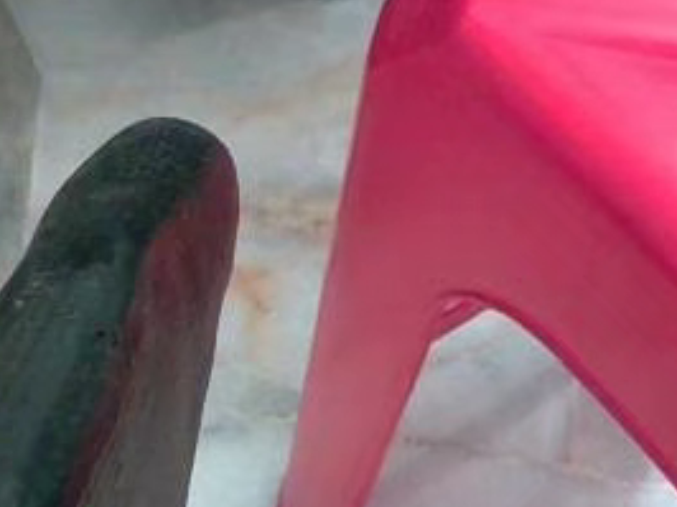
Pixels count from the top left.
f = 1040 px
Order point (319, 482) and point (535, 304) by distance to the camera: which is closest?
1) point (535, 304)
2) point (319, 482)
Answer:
1)
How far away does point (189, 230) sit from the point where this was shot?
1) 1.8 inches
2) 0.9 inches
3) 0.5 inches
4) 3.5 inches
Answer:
4)
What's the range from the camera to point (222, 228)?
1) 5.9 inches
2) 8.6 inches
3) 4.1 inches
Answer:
3)
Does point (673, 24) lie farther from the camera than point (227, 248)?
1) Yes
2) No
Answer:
1)
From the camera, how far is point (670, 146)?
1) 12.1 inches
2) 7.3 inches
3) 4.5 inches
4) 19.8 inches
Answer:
2)
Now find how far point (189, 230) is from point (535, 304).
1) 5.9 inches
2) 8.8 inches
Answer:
1)
